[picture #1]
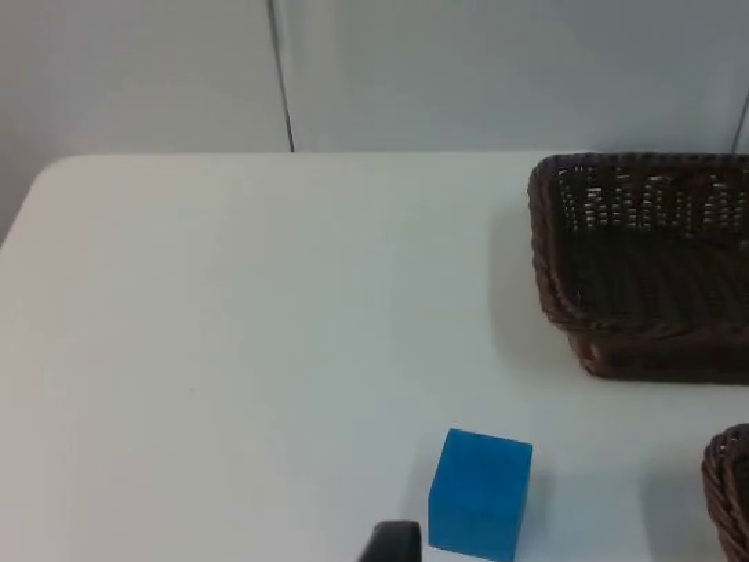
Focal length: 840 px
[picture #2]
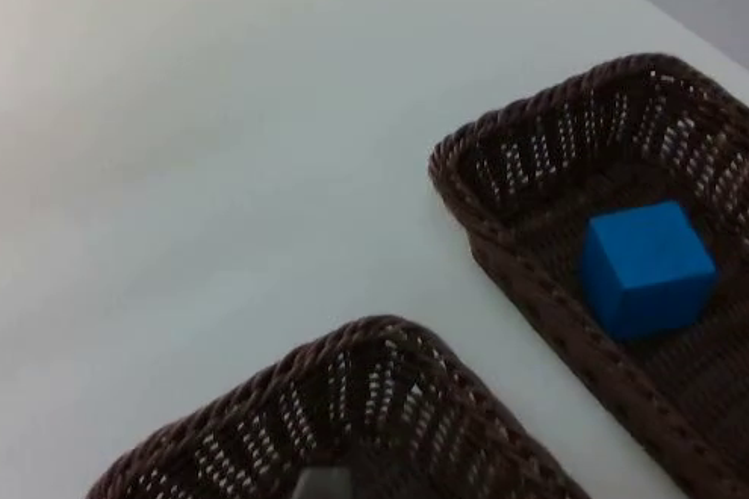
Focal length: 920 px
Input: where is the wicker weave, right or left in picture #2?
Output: right
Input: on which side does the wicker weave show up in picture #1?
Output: right
